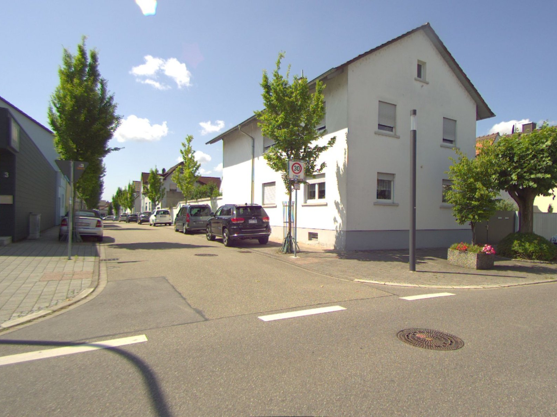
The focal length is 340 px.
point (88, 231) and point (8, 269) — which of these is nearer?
point (8, 269)

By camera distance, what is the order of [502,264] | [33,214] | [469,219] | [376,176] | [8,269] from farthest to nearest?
[33,214] → [376,176] → [502,264] → [469,219] → [8,269]

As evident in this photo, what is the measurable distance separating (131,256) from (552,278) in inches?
499

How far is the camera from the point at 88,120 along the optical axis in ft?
46.5

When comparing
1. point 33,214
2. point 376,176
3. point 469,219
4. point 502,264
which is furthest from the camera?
point 33,214

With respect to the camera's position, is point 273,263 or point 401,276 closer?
point 401,276

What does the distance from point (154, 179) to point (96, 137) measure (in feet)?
93.9

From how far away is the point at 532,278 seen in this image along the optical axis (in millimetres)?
9328

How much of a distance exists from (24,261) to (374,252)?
1098cm

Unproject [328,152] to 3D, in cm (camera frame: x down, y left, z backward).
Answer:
(-220, -205, -1396)

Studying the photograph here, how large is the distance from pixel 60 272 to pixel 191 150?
65.1 feet

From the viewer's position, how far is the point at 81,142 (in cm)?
1427

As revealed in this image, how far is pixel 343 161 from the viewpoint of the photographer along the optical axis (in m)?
13.2

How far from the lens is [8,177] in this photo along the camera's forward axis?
1276 cm

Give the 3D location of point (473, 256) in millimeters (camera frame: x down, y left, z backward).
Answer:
(1456, -6087, -10413)

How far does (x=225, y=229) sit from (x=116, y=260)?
4850 mm

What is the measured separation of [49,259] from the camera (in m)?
10.2

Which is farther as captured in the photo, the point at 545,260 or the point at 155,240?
the point at 155,240

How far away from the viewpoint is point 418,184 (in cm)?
1506

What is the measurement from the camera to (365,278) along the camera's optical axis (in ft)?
28.4

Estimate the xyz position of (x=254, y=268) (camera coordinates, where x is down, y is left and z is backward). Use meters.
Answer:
(1.57, 0.64, -9.40)

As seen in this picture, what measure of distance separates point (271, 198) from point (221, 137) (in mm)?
7911

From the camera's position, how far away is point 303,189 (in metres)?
15.8
